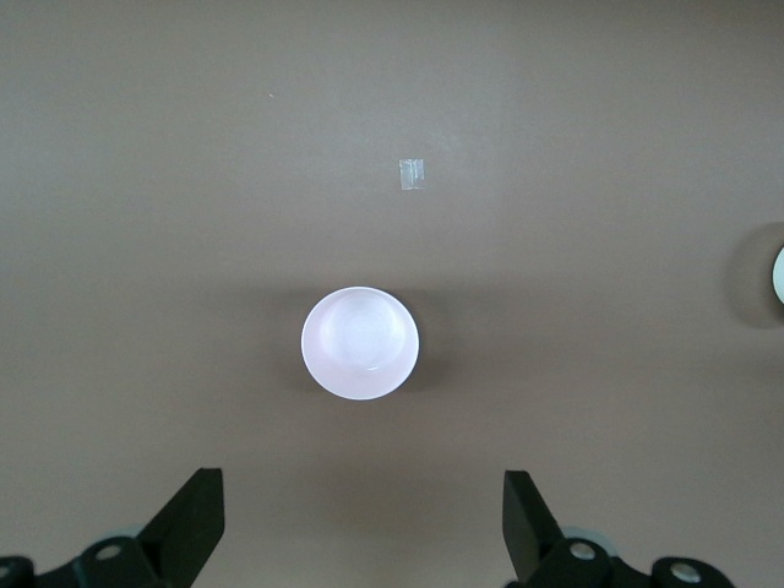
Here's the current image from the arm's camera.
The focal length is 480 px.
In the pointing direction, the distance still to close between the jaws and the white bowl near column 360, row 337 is 0.362 m.
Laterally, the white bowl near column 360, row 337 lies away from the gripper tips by 0.029 m left.
